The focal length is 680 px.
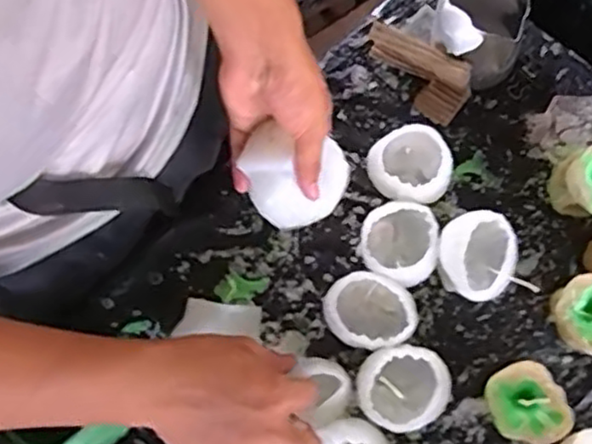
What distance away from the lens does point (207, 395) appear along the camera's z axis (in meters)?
0.51

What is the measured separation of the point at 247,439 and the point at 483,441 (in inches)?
9.12

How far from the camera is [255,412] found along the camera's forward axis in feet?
1.71

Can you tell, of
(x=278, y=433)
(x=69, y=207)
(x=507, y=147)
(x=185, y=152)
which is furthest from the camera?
(x=507, y=147)

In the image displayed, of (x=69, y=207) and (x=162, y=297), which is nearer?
(x=69, y=207)

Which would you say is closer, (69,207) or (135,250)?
(69,207)

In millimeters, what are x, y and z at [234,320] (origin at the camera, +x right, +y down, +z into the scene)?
(-51, 86, 630)

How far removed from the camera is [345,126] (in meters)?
0.69

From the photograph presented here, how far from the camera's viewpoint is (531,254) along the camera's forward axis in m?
0.65

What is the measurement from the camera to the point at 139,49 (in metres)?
0.47

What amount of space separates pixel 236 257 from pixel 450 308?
213mm

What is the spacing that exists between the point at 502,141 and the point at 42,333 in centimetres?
44.5

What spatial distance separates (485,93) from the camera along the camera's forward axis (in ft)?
2.24

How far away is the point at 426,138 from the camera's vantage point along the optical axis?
0.62m

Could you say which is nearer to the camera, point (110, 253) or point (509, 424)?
point (509, 424)

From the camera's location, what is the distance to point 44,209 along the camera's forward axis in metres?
0.47

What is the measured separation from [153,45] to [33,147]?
0.447 feet

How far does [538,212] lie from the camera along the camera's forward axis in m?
0.65

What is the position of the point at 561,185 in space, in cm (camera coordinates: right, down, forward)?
(26.8, -3.6, 64.8)

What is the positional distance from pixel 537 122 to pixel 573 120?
0.127 ft

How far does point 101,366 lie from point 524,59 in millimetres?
488

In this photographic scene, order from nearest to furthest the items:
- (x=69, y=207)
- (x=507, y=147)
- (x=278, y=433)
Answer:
(x=69, y=207)
(x=278, y=433)
(x=507, y=147)

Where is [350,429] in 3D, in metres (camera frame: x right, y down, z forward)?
(0.048, 0.170, 0.575)
